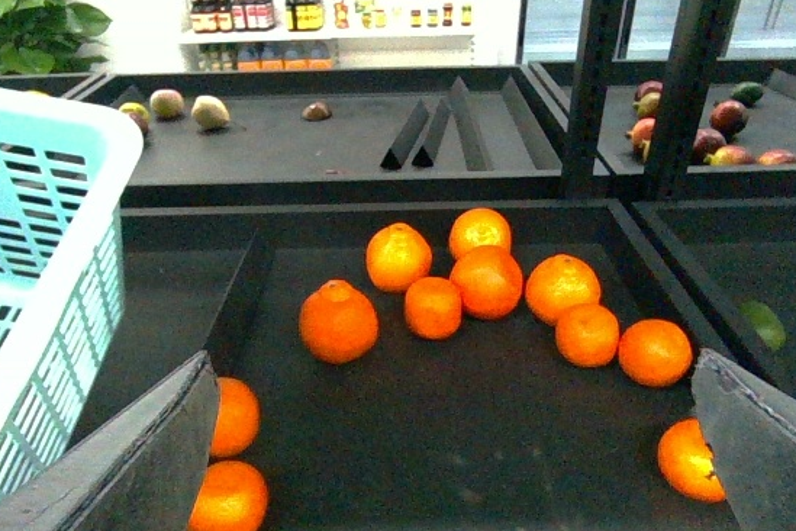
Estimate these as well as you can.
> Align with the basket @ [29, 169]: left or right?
left
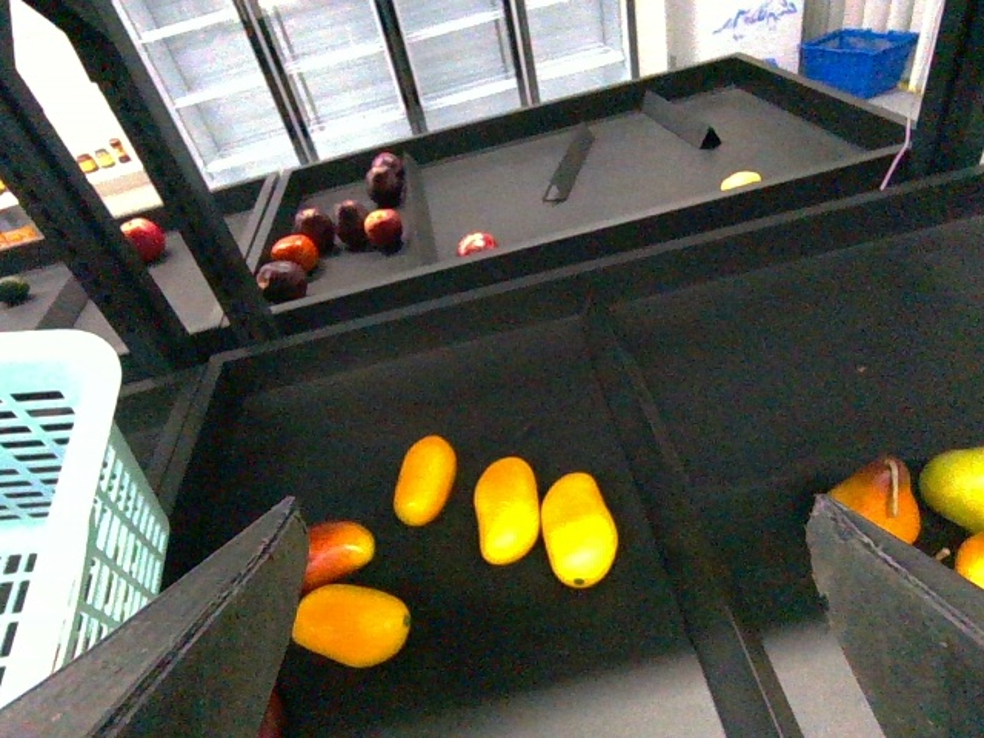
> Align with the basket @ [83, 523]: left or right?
left
